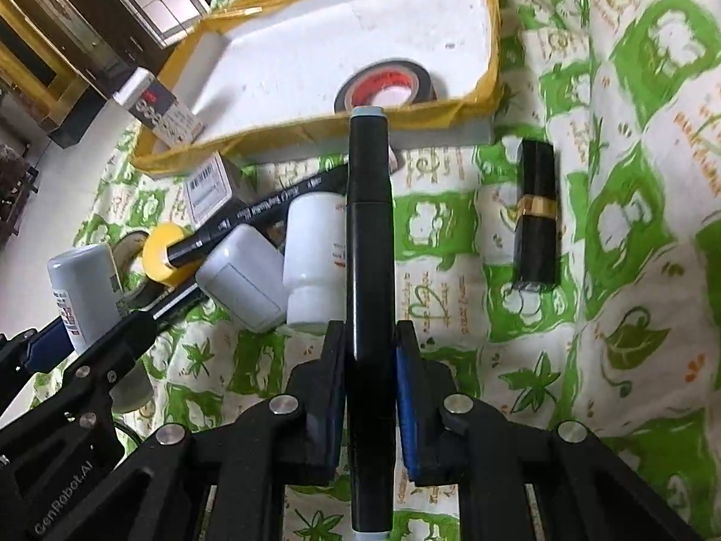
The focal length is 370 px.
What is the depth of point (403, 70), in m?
0.21
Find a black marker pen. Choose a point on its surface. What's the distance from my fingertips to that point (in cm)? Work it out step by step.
Where the fingertips would meet: at (373, 336), depth ≈ 12.9 cm
Black marker pen: at (368, 311), depth ≈ 10.8 cm
Ahead = object depth - fingertip depth = 10.8 - 12.9 = -2.1 cm
Right of the fingertips ≈ -0.2 cm
Down from the fingertips ≈ -1.4 cm
Total distance = √(ahead² + right² + down²) = √((-2.1)² + (-0.2)² + (-1.4)²) = 2.5 cm
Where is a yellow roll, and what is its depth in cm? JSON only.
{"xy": [160, 250], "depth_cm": 21.4}
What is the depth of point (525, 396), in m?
0.13
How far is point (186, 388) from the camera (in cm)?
19.3
